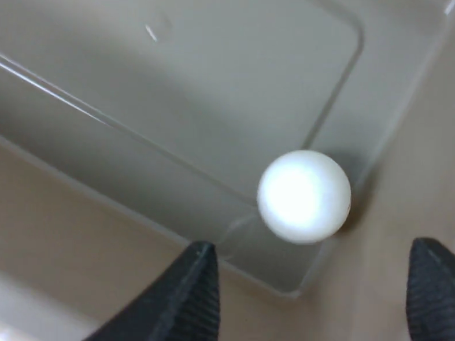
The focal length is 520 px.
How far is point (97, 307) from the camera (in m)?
0.162
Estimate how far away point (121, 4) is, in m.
0.242
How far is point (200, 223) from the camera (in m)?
0.243
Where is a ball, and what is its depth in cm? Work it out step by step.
Location: (304, 192)
Opposite edges: (257, 197), (350, 197)
Apparent span = 350 − 257 = 93 px
Real span ≈ 3.9 cm
Depth = focal length × real span ÷ apparent span = 520 × 3.9 ÷ 93 = 21.8 cm
